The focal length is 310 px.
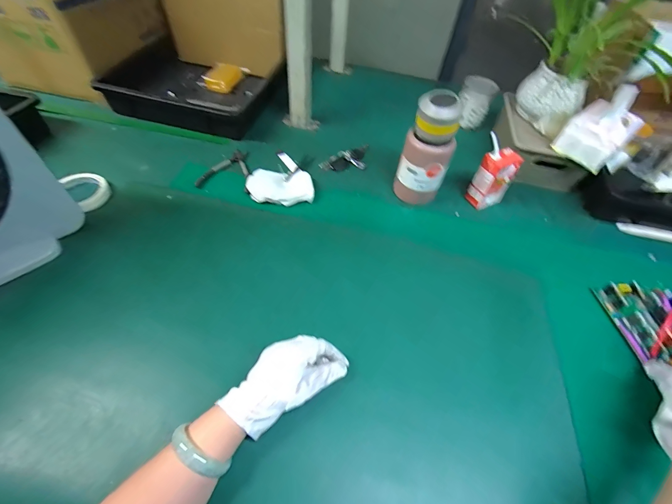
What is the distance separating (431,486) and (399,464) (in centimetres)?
4.0

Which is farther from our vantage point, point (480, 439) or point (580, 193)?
point (580, 193)

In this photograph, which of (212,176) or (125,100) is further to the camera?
(125,100)

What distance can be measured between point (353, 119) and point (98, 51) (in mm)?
657

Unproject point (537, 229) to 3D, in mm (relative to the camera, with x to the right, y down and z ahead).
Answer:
(404, -46, 632)

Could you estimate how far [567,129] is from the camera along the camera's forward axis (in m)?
0.611

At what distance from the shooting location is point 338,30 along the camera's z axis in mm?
901

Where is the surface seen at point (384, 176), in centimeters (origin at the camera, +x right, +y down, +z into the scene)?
(10.8, -16.7, 69.5)

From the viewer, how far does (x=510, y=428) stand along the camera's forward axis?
0.409 meters

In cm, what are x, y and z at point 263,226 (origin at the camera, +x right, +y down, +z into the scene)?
(-13.1, -4.7, 56.9)

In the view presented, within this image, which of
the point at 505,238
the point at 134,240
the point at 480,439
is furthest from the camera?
the point at 505,238

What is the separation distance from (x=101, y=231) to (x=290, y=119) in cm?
48.7

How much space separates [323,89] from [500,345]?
0.815 meters

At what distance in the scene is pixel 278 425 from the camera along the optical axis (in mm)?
384

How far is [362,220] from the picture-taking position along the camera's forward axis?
1.997 feet

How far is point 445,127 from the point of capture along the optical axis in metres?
0.540

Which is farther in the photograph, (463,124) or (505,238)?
(463,124)

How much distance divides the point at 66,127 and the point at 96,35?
0.248m

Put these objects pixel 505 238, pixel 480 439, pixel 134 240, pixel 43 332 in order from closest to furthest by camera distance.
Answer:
pixel 480 439, pixel 43 332, pixel 134 240, pixel 505 238

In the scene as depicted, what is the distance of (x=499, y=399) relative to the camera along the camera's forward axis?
1.432 feet

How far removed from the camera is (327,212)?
62.0cm

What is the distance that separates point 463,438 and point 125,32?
3.761 ft

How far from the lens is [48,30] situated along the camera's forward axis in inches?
27.46
